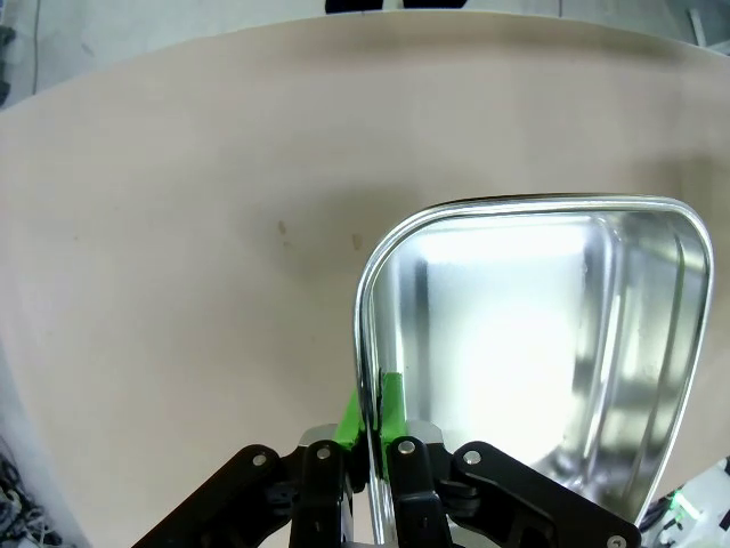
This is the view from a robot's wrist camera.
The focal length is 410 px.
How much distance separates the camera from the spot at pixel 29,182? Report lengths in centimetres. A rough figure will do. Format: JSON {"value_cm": 28}
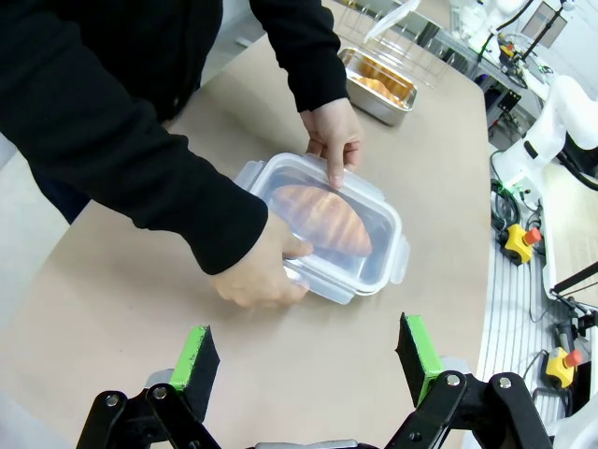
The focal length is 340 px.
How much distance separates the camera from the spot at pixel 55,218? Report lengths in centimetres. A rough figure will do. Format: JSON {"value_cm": 122}
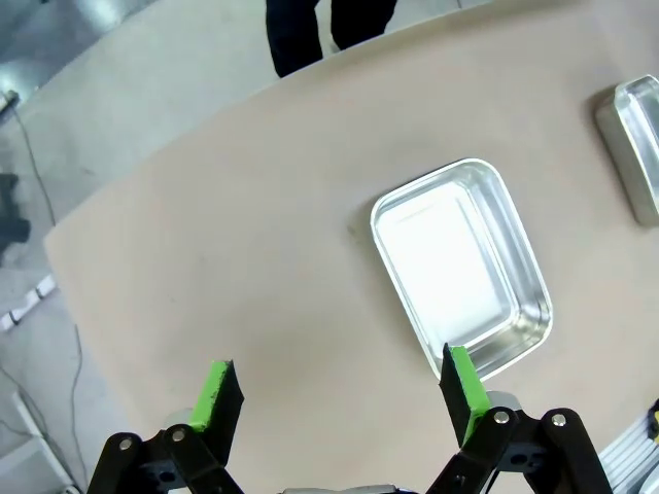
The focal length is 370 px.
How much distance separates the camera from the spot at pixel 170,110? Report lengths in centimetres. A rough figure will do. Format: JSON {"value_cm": 127}
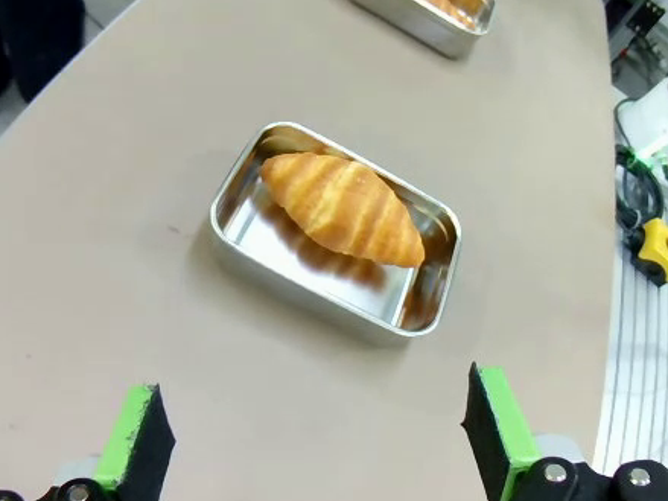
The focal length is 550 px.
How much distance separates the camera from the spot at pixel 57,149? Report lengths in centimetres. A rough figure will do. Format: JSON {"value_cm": 41}
